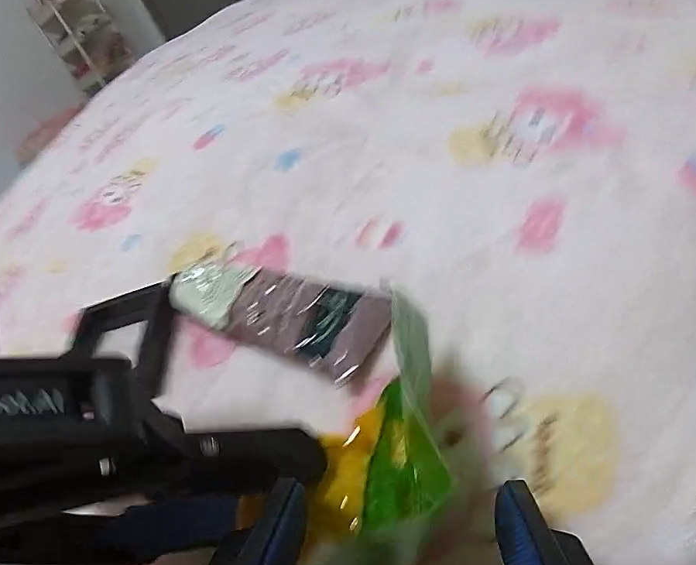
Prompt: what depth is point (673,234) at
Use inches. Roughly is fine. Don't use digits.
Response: Seven inches

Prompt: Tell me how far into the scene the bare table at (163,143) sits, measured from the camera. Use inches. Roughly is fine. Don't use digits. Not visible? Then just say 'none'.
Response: none

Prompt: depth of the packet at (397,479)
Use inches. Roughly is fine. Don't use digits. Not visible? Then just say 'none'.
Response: Five inches

